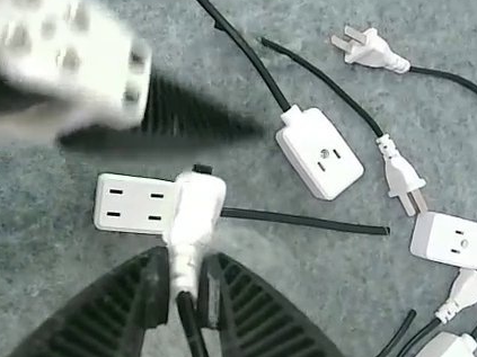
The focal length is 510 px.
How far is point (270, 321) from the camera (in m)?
0.10
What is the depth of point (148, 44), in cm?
28.8
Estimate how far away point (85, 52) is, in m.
0.10
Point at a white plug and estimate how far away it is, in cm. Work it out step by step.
Location: (314, 145)
Edges: (287, 111), (344, 188)
Size in the image = √((344 − 287)² + (188 − 111)²) = 96 px
True size ≈ 5.6 cm
Depth = focal length × true size / size in the image = 510 × 5.6 / 96 = 29.8 cm
